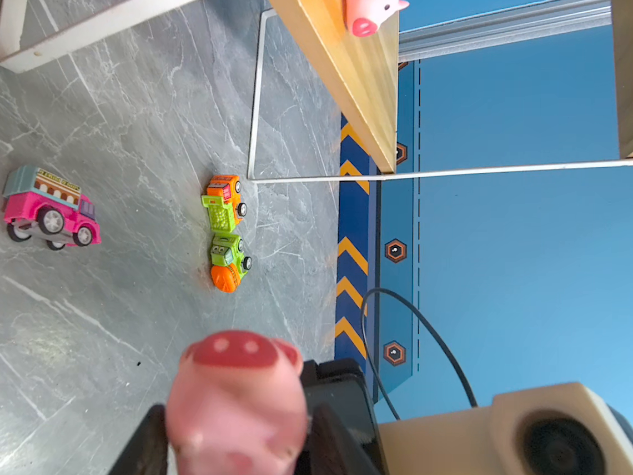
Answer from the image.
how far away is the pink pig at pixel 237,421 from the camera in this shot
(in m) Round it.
Roughly 0.08m from the viewpoint.
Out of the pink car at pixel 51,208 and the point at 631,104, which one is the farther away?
the point at 631,104
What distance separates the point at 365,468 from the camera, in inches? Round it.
The depth is 3in.
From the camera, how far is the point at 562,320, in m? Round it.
Maybe 0.77m.
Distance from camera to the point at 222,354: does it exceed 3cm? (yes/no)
yes
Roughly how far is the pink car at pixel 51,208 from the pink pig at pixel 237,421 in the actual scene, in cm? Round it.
I get 16cm.
